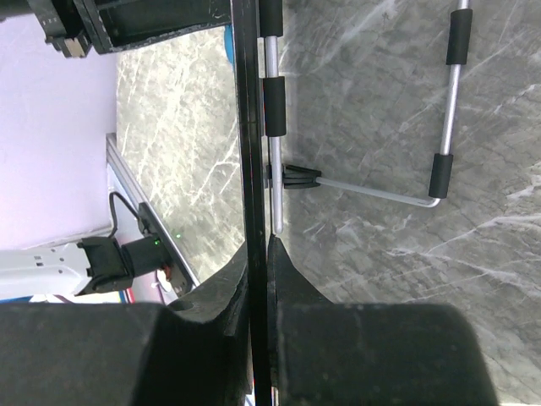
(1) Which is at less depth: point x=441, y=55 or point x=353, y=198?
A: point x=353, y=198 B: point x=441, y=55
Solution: B
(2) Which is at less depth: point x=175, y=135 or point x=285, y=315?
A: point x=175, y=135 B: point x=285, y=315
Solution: B
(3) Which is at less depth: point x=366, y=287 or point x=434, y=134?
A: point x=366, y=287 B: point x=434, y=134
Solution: B
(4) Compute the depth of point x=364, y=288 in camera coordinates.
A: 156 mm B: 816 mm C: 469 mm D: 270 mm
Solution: D
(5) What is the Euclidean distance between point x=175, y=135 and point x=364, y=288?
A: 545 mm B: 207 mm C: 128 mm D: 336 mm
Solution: D
